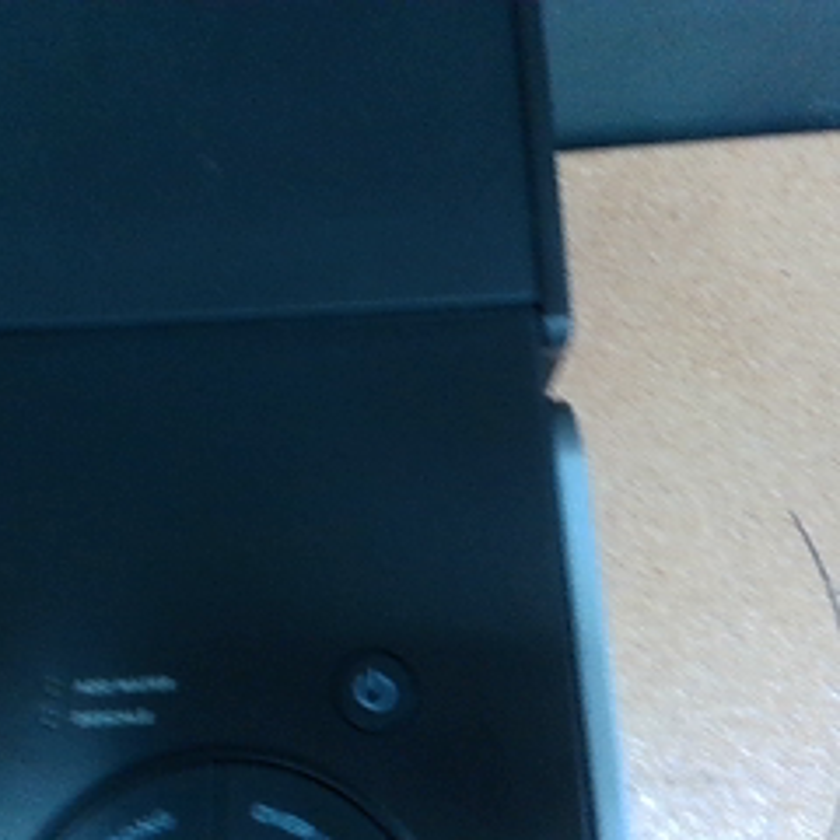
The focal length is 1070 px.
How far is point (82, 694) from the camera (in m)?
0.166
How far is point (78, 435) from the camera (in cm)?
18.2
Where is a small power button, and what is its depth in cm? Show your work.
Pixel: (376, 691)
Opposite edges: (340, 708), (406, 675)
Apparent span = √((406 − 340)² + (708 − 675)²) = 74 px
Actual span ≈ 1.1 cm
Depth = focal length × actual span / apparent span = 1070 × 1.1 / 74 = 15.9 cm
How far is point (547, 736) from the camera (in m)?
0.160
